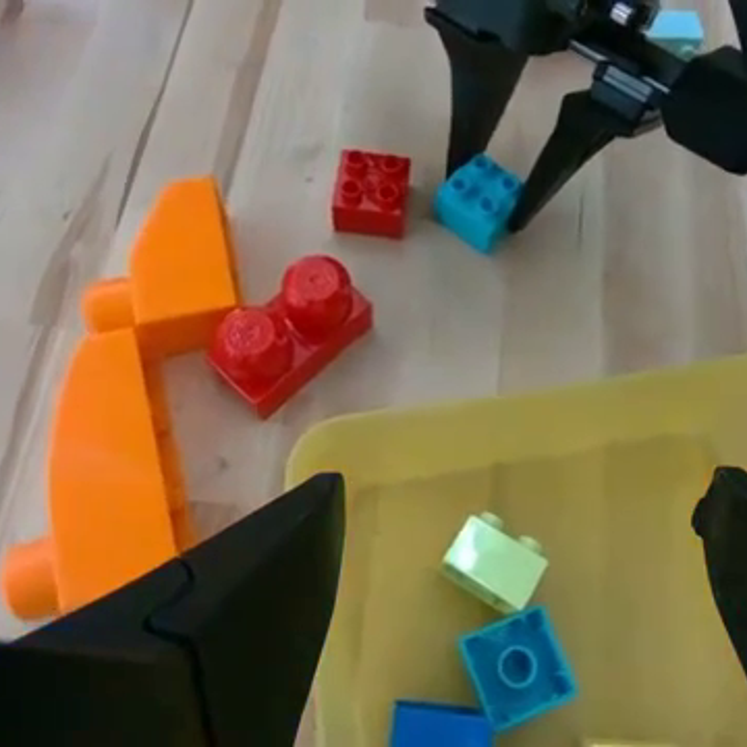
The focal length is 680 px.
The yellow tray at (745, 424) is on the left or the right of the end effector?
Right
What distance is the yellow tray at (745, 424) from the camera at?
29.2 cm
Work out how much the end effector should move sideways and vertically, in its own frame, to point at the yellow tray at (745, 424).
11.3 cm to the right, then 6.2 cm down
